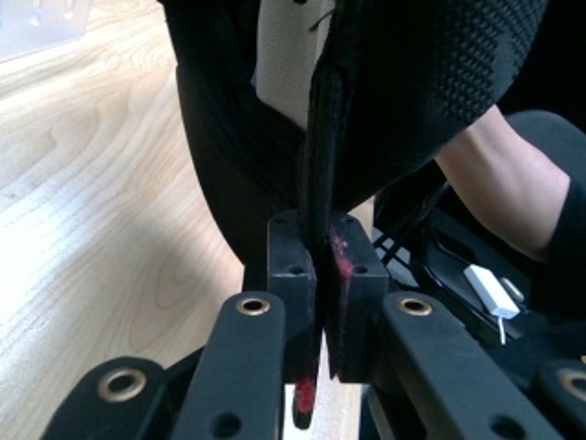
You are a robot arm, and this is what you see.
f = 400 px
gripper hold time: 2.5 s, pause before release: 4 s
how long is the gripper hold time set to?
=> 2.5 s
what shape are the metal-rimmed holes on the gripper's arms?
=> round
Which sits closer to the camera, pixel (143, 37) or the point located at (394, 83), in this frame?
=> the point located at (394, 83)
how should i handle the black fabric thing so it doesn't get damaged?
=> grip it gently, don't yank it
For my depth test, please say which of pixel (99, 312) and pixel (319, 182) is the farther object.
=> pixel (99, 312)
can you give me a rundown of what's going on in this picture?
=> a dark gripper is pinching the edge of a black fabric item with a textured section and some pale material showing. there's a light wood-grain surface on the left. on the right you can see part of someone's bare arm and a small white device among dark things.
